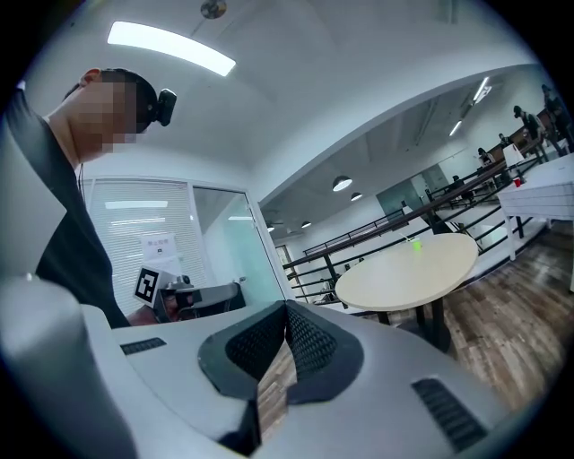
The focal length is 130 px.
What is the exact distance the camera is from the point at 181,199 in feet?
4.47

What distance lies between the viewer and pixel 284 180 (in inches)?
81.26

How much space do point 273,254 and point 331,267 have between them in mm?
921

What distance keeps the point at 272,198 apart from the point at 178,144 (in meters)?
1.83

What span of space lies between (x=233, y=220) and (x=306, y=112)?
2117 mm

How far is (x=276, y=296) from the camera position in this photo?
204.2 cm

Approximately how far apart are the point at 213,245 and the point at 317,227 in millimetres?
7460

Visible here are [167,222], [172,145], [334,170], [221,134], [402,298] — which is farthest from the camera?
[334,170]

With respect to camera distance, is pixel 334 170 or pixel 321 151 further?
pixel 334 170

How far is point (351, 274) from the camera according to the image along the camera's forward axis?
1.12 meters

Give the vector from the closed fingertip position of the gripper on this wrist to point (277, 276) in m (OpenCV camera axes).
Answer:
(-0.130, 0.623, 1.942)

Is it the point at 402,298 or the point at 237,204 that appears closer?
the point at 402,298

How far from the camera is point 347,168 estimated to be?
18.576 ft

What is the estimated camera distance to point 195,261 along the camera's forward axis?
125.2cm

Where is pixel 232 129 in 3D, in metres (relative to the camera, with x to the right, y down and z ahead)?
(-1.027, -1.991, 2.118)

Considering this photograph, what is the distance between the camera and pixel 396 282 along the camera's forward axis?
23.56 inches

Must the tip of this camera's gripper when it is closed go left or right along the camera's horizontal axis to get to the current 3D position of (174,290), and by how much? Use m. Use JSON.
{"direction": "left", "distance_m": 0.187}

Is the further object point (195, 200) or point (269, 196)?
point (269, 196)

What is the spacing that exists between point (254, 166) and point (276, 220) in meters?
3.32

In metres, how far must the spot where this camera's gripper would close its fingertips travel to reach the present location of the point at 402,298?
0.67

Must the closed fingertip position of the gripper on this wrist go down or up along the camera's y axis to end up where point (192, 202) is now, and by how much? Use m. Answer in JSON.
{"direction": "up", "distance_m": 0.438}

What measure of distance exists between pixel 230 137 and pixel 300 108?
1.44 meters

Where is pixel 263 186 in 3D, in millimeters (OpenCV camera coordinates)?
(-420, -842, 2360)

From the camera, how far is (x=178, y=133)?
153.8cm

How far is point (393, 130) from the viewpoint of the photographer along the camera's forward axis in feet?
11.46

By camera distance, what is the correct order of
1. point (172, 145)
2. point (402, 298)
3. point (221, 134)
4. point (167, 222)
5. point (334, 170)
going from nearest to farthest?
point (402, 298) < point (167, 222) < point (172, 145) < point (221, 134) < point (334, 170)

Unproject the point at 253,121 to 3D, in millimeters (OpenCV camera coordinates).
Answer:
(-630, -2139, 2113)
